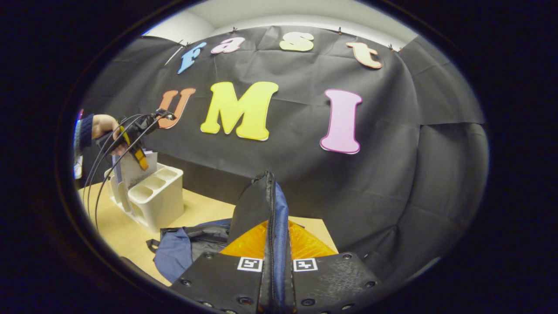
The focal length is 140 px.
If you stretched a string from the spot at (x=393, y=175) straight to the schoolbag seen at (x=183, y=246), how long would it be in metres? 0.83
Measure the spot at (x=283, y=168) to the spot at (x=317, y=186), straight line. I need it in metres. 0.17
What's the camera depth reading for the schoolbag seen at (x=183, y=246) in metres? 0.27
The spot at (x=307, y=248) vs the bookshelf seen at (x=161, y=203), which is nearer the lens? spot at (x=307, y=248)
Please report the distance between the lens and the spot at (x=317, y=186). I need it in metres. 0.57
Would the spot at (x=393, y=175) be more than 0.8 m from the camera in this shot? no
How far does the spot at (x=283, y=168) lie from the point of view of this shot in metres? 0.58
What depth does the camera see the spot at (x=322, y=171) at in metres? 0.55
